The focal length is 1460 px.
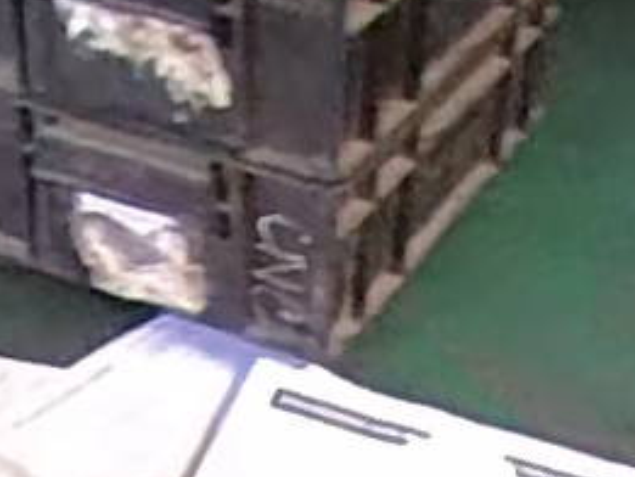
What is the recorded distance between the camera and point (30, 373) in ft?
2.538

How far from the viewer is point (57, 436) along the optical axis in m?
0.733

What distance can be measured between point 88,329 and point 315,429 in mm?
179

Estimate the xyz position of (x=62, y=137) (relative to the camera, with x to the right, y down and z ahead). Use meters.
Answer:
(-0.135, -0.053, 0.769)

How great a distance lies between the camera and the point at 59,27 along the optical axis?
0.732 m

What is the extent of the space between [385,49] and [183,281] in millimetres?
169

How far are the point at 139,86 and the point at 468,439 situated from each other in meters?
0.245

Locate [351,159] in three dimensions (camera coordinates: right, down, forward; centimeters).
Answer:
(1.7, -3.9, 72.7)

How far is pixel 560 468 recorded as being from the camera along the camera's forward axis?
0.737 m

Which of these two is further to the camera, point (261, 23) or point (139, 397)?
point (139, 397)

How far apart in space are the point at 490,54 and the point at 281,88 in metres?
0.205

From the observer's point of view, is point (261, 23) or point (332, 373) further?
point (332, 373)

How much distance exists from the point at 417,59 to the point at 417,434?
199 millimetres

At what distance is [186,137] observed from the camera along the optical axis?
73.1 centimetres

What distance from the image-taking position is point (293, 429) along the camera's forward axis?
740 mm

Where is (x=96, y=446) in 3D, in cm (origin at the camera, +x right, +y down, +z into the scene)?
(-11.1, 10.4, 73.2)

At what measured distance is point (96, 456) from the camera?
72.4 cm

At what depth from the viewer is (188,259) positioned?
775 mm

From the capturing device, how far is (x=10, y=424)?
0.743 meters

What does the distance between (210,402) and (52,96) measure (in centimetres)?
18.1
